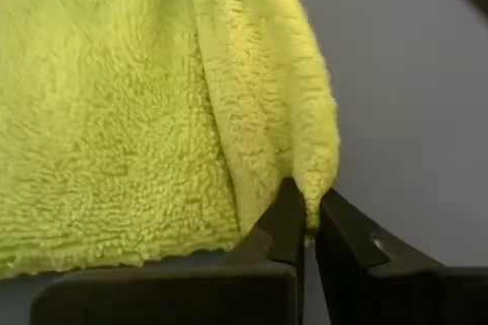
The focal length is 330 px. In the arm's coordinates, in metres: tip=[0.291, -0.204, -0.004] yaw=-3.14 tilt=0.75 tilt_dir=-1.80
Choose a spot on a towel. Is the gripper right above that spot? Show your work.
Towel: at (308, 184)
Spot straight below the gripper: (293, 213)
Error right in the image ≈ -0.003 m
Error up in the image ≈ 0.003 m
Image right, in the arm's axes = (cos(yaw), sin(yaw)) = (cos(-3.14), sin(-3.14)) = (-1.000, -0.002)
Image up, in the arm's axes = (-sin(yaw), cos(yaw)) = (0.002, -1.000)
Move = error right × image right + error up × image up = -0.003 × (-1.000, -0.002) + 0.003 × (0.002, -1.000) = (0.003, -0.003) m
New position = tip + move = (0.291, -0.204) + (0.003, -0.003) = (0.294, -0.207) m
Length of the move = √(0.003² + (-0.003)²) = 0.004 m
Lined up (within 0.02 m)? 0.004 < 0.02, so yes
